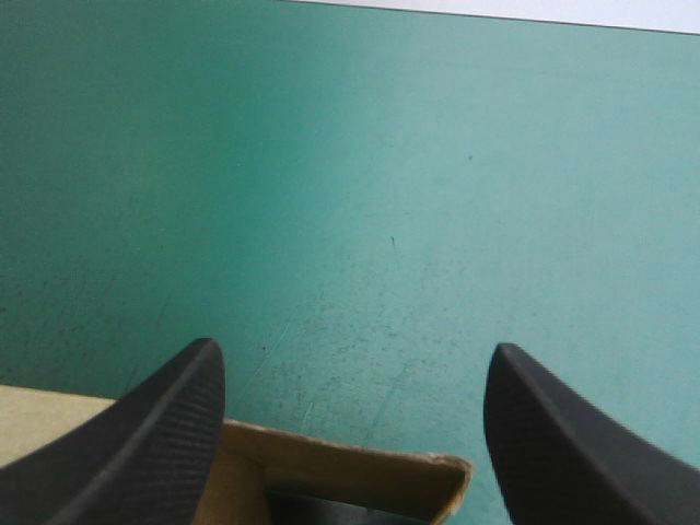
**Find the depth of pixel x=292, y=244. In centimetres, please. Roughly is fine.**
40 centimetres

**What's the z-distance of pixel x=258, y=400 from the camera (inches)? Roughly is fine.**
14 inches

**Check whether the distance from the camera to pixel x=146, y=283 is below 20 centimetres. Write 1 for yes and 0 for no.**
0

